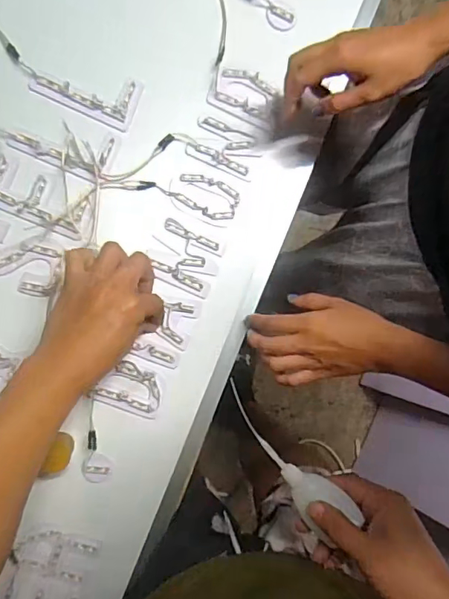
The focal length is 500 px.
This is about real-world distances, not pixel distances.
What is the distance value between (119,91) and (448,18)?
32.8 centimetres

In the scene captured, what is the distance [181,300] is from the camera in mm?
559

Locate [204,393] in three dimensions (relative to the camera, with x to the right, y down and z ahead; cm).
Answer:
(-2.3, 11.0, 56.9)

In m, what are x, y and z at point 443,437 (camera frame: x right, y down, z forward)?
(0.539, 0.341, 1.205)

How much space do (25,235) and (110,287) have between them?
13.7cm

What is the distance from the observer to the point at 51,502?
527mm

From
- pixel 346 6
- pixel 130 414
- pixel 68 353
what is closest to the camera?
pixel 68 353

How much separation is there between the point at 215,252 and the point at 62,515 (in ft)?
1.111

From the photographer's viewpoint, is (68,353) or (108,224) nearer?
(68,353)

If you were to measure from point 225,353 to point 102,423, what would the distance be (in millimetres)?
158

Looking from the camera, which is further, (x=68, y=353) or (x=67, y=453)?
(x=67, y=453)

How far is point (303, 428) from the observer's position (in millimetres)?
1404

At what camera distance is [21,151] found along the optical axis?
0.538m

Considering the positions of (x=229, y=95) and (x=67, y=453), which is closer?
(x=67, y=453)

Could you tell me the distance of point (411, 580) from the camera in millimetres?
365

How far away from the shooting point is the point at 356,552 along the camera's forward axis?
1.271ft

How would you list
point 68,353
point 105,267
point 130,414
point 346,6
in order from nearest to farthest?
point 68,353, point 105,267, point 130,414, point 346,6

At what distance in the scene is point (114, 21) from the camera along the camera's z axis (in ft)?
1.859

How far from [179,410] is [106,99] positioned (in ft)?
1.151

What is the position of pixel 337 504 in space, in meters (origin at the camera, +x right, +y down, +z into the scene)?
(0.100, 0.181, 0.424)

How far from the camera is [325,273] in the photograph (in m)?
0.622

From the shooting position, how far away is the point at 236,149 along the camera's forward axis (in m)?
0.579

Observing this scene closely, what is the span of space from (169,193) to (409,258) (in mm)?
265
